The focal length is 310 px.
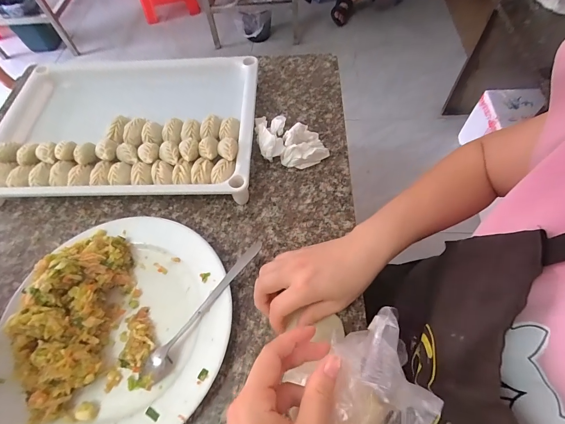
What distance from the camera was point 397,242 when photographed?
0.313 metres

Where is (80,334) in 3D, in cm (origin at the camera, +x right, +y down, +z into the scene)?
(-20.5, 12.5, 31.1)

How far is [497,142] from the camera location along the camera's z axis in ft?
1.118

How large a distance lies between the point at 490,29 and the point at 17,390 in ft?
4.741

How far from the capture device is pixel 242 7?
162.1 cm

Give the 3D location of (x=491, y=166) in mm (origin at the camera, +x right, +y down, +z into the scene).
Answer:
(229, -50, 336)

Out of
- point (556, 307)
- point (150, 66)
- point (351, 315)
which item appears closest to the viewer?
point (556, 307)

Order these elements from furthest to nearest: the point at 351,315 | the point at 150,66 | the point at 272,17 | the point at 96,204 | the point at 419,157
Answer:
the point at 272,17 → the point at 419,157 → the point at 150,66 → the point at 96,204 → the point at 351,315

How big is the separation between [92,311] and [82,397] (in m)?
0.085

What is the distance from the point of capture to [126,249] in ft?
1.234

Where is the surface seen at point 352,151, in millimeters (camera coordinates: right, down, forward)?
(316, -273, 1384)

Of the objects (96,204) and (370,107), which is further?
(370,107)

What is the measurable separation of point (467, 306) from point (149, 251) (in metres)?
0.342

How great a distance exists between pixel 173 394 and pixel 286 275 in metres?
0.158

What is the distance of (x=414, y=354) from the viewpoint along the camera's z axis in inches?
13.42

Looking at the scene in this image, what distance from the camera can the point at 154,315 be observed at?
13.47 inches

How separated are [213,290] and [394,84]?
150.4cm

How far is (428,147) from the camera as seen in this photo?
4.477 feet

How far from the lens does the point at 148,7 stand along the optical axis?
2.028 m

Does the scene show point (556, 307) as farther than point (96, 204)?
No

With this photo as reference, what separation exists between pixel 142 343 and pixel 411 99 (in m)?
1.576

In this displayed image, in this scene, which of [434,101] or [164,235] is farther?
[434,101]

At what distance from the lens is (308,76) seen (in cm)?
53.5
